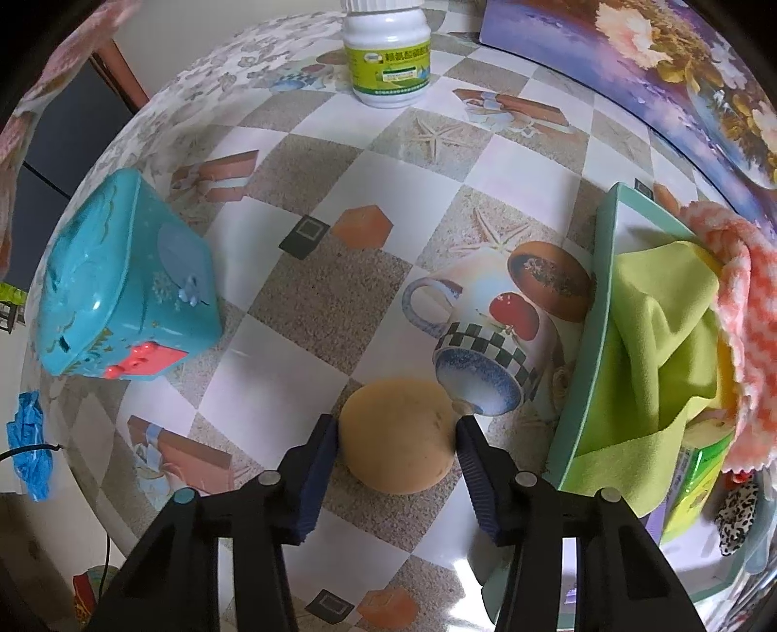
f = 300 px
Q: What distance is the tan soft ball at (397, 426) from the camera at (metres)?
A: 0.106 m.
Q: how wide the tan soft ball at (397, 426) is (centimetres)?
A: 4.5 cm.
